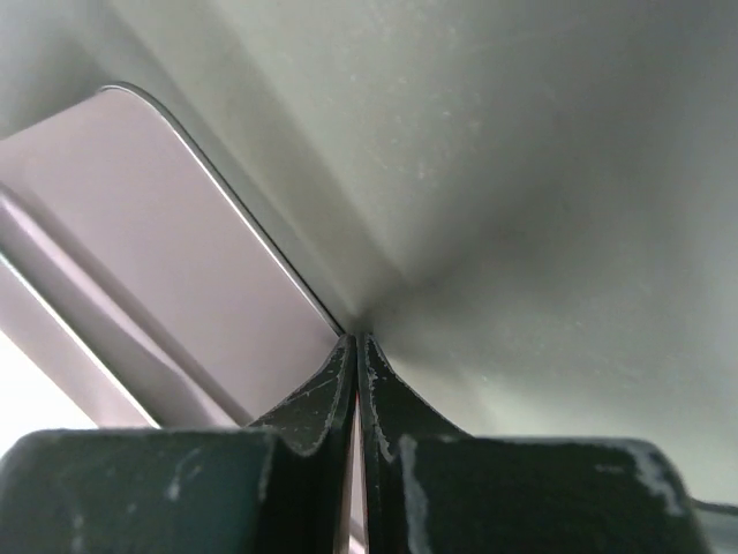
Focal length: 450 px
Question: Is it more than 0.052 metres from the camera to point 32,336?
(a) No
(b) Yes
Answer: (b)

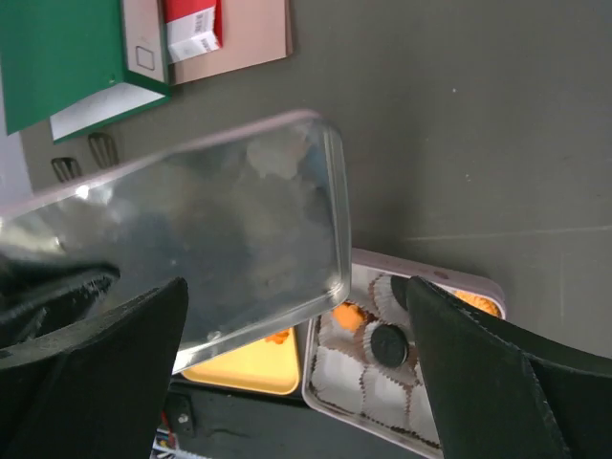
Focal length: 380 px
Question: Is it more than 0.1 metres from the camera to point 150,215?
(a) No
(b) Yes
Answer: (b)

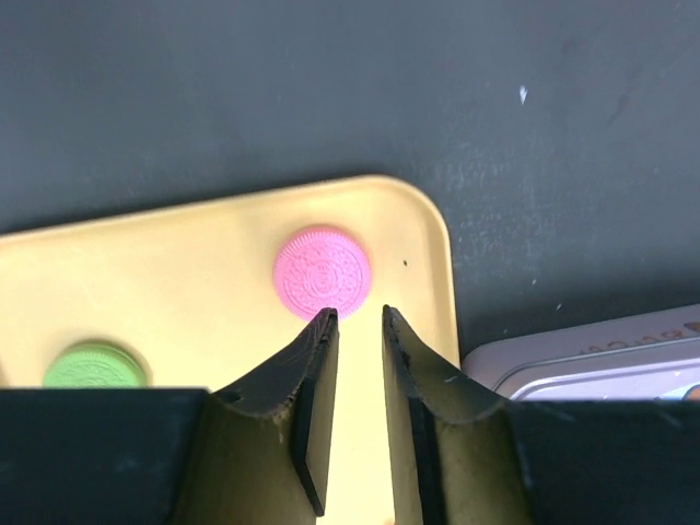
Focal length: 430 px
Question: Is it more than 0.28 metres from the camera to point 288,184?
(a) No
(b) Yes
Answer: (a)

